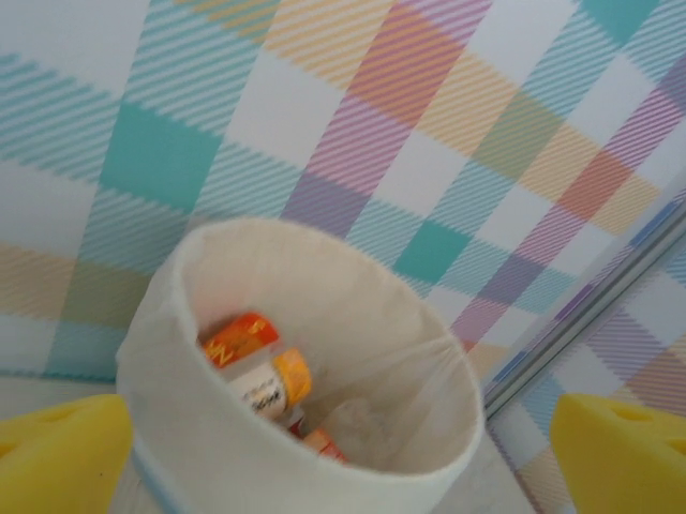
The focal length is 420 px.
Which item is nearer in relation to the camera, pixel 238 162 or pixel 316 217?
pixel 238 162

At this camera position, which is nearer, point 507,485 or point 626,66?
point 626,66

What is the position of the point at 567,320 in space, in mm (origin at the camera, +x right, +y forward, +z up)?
(420, 761, -114)

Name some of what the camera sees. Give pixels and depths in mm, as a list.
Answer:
- white liner (397,375): 406 mm
- orange-labelled bottle (239,336): 407 mm
- orange-capped bottle (277,383): 343 mm

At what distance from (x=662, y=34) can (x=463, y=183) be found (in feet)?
0.862

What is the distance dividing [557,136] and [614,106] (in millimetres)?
76

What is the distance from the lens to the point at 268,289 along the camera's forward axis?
1.476 ft

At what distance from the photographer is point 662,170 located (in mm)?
597

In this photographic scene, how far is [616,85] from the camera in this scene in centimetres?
48.2

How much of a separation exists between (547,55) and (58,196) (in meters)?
0.501

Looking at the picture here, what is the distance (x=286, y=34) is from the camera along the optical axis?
0.354 metres

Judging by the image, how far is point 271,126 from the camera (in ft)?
1.308

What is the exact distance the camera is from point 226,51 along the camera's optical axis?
349 millimetres

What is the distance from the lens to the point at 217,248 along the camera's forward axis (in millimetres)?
370

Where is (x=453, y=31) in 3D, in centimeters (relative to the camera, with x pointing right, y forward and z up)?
(11.0, 39.2, 21.3)

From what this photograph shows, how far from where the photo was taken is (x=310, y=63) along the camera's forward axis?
374 millimetres

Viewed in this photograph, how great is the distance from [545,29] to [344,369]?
0.404 m

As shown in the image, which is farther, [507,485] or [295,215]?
[507,485]
